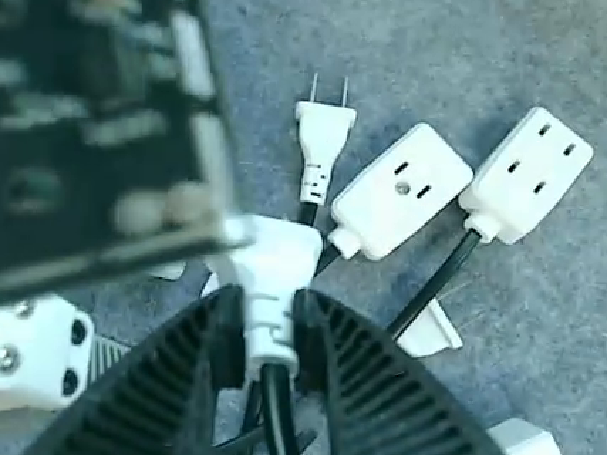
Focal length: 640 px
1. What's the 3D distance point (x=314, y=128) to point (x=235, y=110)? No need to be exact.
Estimated: 0.03 m.
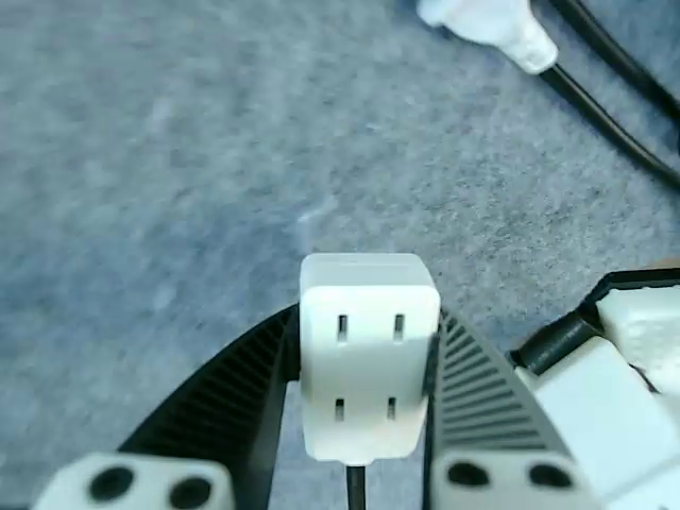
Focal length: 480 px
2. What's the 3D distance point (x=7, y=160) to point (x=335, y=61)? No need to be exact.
Estimated: 0.09 m.
